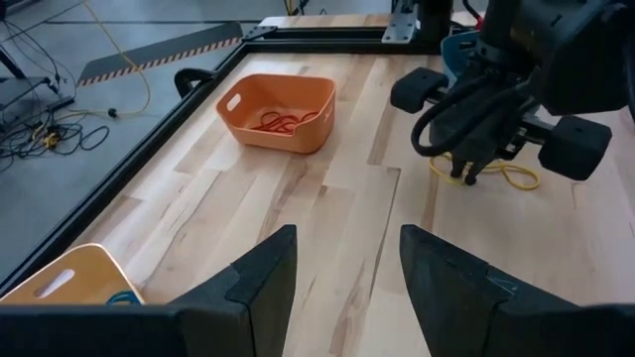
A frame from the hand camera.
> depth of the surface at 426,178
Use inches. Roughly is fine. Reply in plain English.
The surface at 426,178 appears at a camera distance of 15 in.
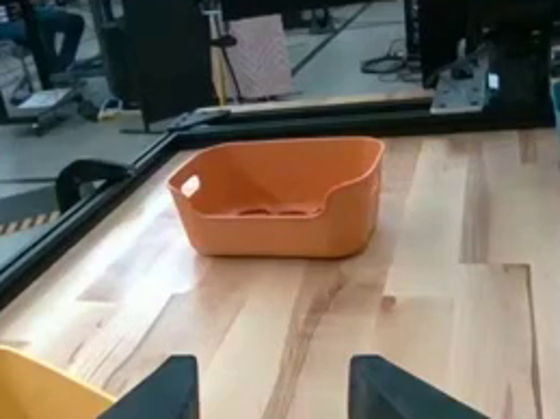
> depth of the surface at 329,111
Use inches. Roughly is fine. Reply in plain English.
The surface at 329,111 appears at a camera distance of 32 in.
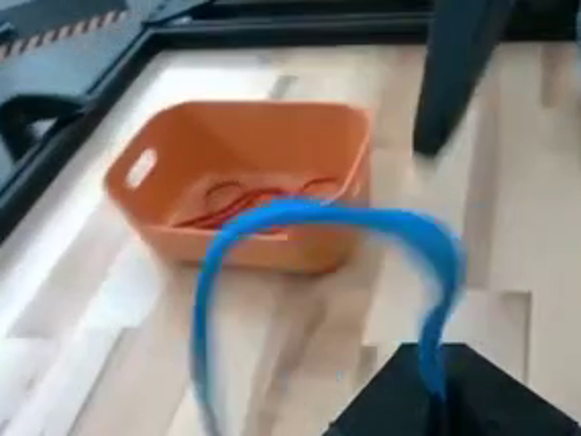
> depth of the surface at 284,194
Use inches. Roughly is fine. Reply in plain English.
The surface at 284,194 appears at a camera distance of 18 in.
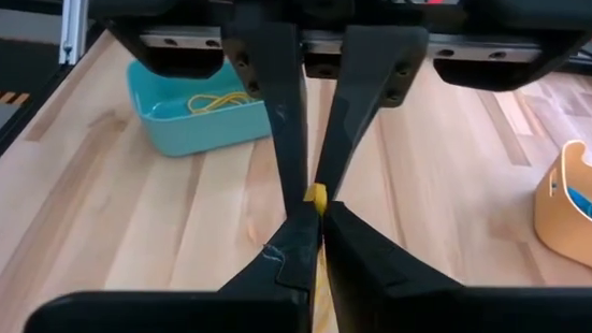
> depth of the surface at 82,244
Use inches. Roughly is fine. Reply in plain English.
The surface at 82,244 appears at a camera distance of 11 in.
